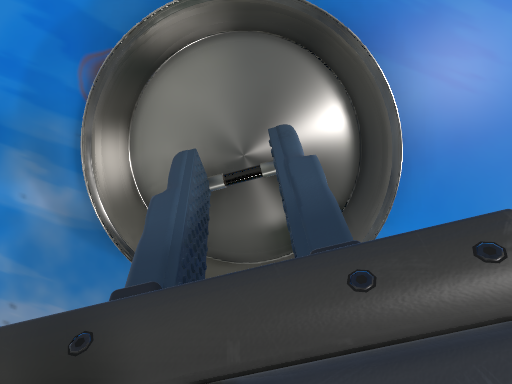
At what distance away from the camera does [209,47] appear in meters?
0.18

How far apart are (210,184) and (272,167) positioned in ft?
0.09

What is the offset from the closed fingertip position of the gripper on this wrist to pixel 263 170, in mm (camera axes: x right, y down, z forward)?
(11, 5, -2)

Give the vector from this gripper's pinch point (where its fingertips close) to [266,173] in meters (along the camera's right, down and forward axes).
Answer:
(0.012, 0.007, -0.001)

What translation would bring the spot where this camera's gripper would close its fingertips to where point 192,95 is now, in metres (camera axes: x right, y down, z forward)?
(-0.026, -0.037, 0.037)

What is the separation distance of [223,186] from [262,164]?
0.02 m

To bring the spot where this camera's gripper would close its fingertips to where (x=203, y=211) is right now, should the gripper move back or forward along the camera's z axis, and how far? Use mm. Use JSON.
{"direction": "back", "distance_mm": 22}

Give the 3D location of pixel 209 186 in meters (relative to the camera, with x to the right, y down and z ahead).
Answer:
(-0.020, -0.002, 0.152)

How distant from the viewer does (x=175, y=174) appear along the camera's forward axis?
13.2 centimetres

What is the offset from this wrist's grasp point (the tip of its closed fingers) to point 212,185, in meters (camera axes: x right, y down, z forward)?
(-0.011, 0.012, 0.000)

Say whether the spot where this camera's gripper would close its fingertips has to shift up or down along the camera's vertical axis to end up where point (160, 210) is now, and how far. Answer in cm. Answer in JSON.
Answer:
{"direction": "down", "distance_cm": 2.0}

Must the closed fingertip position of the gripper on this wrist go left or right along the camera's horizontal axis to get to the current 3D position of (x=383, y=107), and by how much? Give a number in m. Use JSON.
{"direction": "right", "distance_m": 0.066}

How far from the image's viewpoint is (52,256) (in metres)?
0.23

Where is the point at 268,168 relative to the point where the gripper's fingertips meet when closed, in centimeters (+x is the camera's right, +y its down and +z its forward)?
(1.3, 0.5, -0.2)

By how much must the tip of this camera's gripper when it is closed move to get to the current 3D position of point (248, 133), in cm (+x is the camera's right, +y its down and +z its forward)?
(0.4, -1.7, 4.0)

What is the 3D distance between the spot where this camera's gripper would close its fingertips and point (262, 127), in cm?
4.6

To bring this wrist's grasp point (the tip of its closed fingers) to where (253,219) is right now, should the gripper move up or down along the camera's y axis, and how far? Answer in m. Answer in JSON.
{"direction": "down", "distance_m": 0.030}

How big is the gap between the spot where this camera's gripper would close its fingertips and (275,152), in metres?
0.03

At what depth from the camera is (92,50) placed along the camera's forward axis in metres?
0.20
